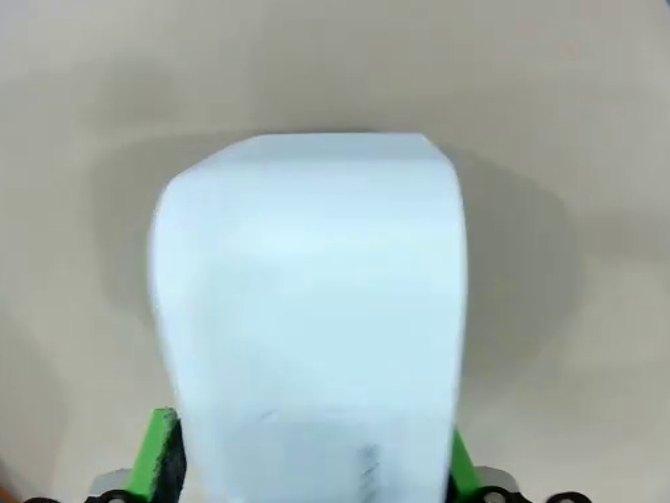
(1) Is the surface at x=16, y=167 or is the clock @ x=313, y=340 the farther one from the camera?
Solution: The surface at x=16, y=167
(2) What is the depth separation between the surface at x=187, y=20 and the surface at x=76, y=284, the farther of the two?
Solution: 3.6 cm
(3) Find the distance between the surface at x=515, y=71 and the camera.
Solution: 11.3 cm
(4) Quick one: the surface at x=267, y=393 or the surface at x=243, y=35, which is farther out from the camera?
Solution: The surface at x=243, y=35
(5) Please tell me the depth of the surface at x=254, y=486 as seen from the camera.
Solution: 8.0 cm
(6) Distance, the clock @ x=313, y=340 to the surface at x=515, y=71?
Solution: 8.9 cm
